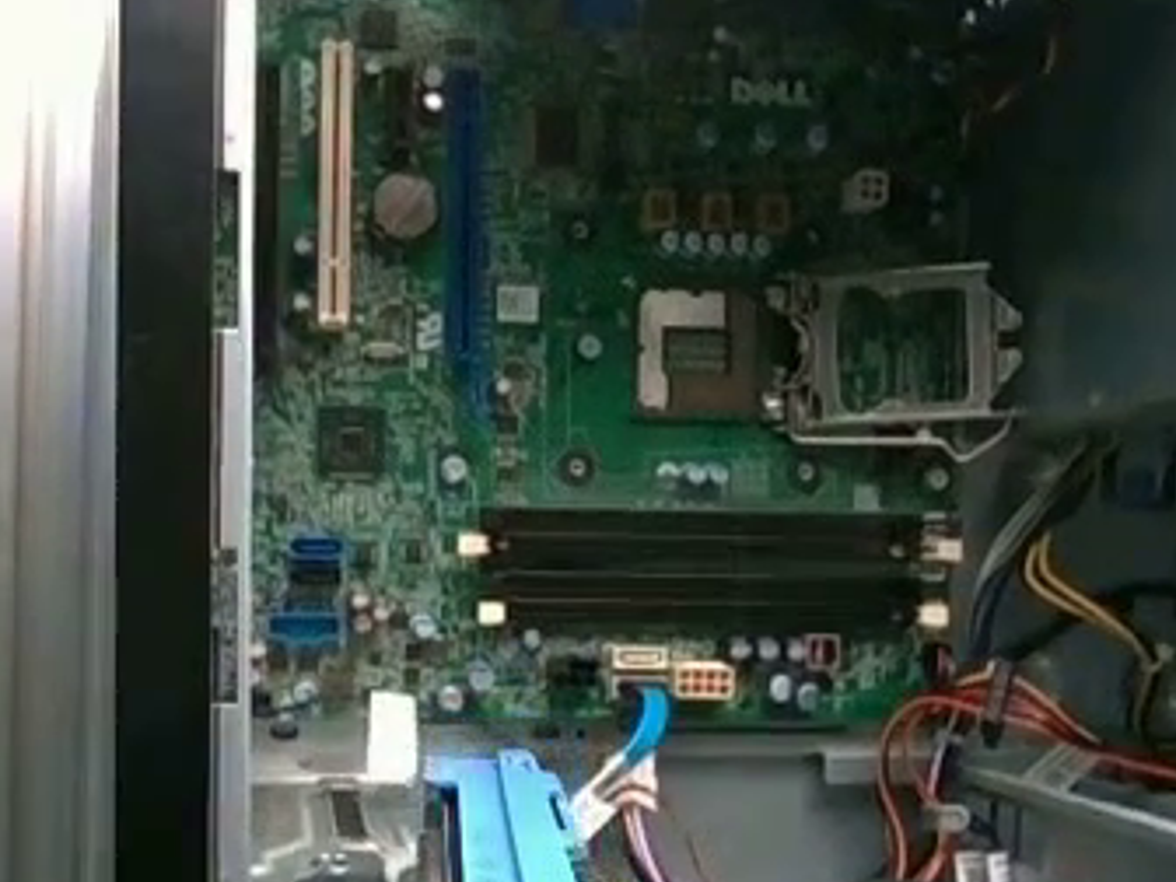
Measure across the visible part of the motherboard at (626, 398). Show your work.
Real span ~ 21.3 cm
Opposite edges: (618, 693), (637, 18)
Span in pixels = sqrt((637 - 618)**2 + (693 - 18)**2) = 675 px
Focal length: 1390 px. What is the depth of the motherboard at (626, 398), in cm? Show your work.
Depth = focal length * real span / span in pixels = 1390 * 21.3 / 675 = 43.9 cm
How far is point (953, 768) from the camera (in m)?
0.434
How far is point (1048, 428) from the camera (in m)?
0.411
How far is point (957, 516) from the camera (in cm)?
44.7
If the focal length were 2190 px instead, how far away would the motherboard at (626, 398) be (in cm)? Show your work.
Depth = focal length * real span / span in pixels = 2190 * 21.3 / 675 = 69.1 cm
